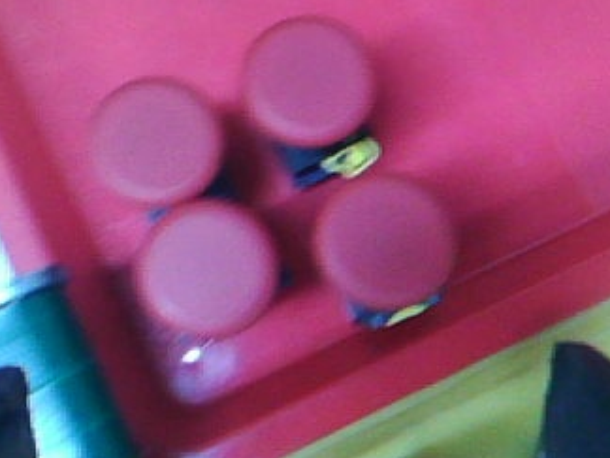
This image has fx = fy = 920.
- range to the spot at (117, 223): 32.6 cm
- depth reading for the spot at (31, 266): 29.5 cm
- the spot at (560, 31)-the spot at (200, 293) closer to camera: the spot at (200, 293)
